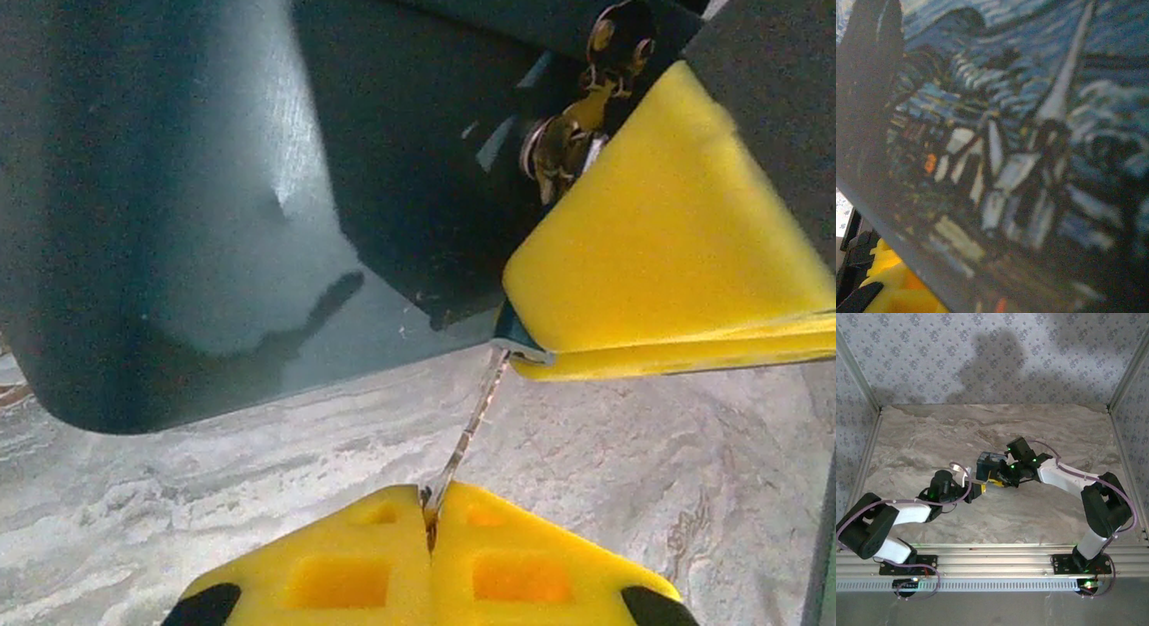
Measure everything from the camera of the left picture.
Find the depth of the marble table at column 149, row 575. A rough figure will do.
0.14 meters
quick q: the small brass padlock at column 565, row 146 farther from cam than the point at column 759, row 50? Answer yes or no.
Yes
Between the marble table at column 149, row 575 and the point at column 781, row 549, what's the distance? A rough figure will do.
0.32 meters
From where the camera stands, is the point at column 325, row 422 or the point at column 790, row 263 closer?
The point at column 790, row 263
